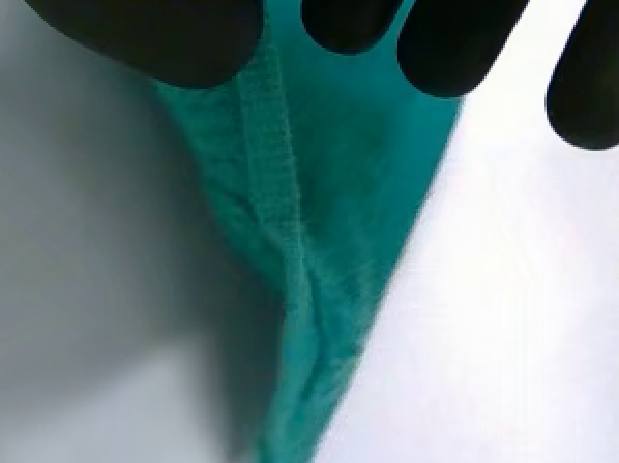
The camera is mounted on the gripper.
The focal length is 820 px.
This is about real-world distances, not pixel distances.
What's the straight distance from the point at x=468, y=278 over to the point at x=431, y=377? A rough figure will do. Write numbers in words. Four centimetres.
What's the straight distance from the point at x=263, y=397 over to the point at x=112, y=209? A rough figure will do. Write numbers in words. Five centimetres.
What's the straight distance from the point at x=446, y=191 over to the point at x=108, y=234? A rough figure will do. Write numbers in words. Eleven centimetres.
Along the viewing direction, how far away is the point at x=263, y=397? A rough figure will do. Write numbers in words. Seventeen centimetres.
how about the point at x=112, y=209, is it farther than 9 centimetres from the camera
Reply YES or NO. YES.
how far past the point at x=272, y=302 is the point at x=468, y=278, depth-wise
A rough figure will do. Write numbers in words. Five centimetres.
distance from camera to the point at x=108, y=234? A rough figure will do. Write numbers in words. Sixteen centimetres.
